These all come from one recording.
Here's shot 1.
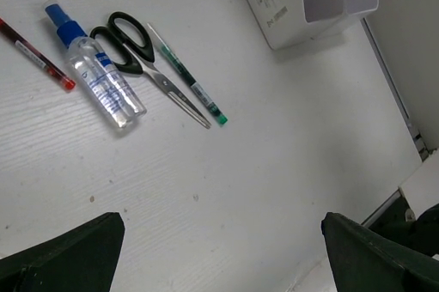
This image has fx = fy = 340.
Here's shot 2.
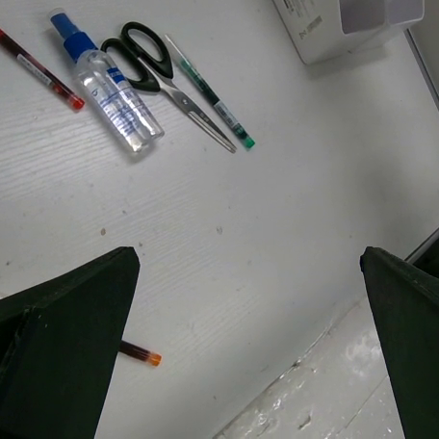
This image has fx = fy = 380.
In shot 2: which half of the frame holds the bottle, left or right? left
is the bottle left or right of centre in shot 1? left
